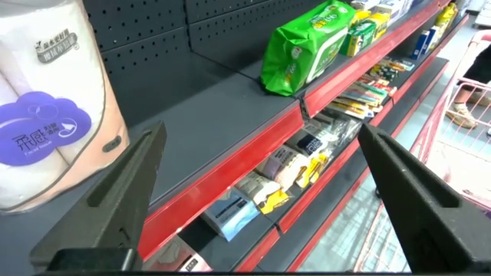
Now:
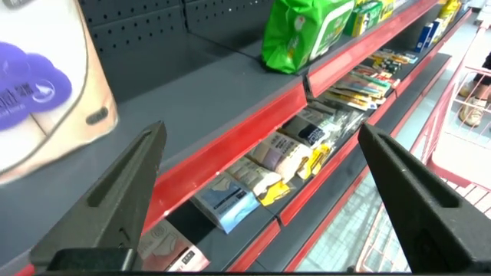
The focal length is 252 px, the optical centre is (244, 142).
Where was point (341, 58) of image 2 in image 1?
[337, 78]
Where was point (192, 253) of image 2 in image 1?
[195, 261]
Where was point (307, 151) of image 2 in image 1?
[305, 161]
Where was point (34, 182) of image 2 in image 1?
[56, 205]
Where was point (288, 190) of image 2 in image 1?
[287, 198]
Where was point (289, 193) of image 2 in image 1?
[288, 201]
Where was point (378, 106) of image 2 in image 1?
[375, 114]
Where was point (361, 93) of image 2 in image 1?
[359, 102]
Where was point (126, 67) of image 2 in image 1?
[134, 88]
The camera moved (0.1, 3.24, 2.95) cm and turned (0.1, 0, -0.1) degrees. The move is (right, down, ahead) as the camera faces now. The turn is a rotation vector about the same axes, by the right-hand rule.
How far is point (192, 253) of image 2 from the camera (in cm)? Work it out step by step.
Same point in image 1: (195, 261)
Lens distortion: small
With the camera's turn undone = (195, 261) rotated by (-0.1, 0, 0.1) degrees = (195, 261)
Disparity in y = 261 - 253 = 8 px, too small to triangulate
Depth ~ 58.2 cm
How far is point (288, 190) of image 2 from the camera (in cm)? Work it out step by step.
Same point in image 1: (287, 198)
Lens distortion: small
With the camera's turn undone = (287, 198) rotated by (-0.1, 0, 0.1) degrees = (287, 199)
Disparity in y = 199 - 190 = 9 px, too small to triangulate
Depth ~ 75.4 cm
